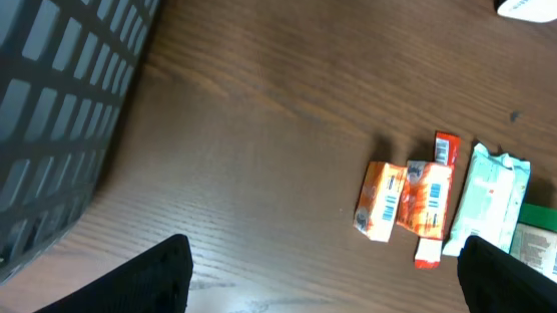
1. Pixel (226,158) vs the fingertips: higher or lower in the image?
higher
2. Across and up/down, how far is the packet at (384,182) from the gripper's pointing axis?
5.9 centimetres right, 10.4 centimetres down
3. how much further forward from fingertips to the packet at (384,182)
19.3 centimetres
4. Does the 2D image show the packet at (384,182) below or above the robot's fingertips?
above
